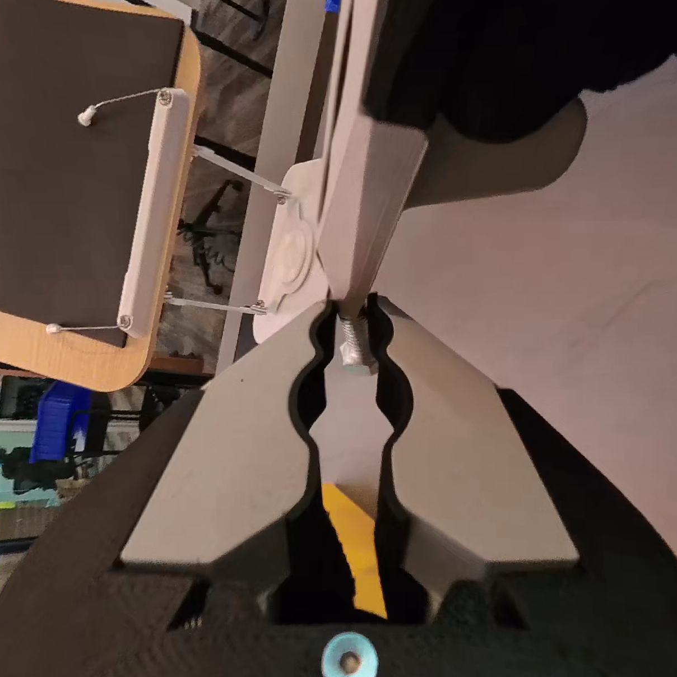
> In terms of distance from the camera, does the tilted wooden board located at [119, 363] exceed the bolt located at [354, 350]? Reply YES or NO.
YES
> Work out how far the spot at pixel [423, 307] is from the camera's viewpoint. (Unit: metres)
Maybe 0.350 metres.
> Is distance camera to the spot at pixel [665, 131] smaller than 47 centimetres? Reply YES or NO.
YES
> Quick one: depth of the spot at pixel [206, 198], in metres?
Its depth is about 3.423 metres.
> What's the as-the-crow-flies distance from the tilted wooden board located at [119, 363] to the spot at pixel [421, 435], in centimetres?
Somewhere around 41.0 centimetres.
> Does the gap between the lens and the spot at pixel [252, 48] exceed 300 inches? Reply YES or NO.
NO
